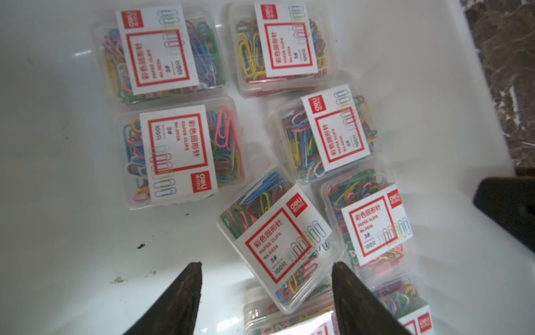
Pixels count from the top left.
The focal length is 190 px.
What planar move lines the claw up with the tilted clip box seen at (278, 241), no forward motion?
Right: 0.007 meters and up: 0.006 meters
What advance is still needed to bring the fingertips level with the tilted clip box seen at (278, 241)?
0.014 meters
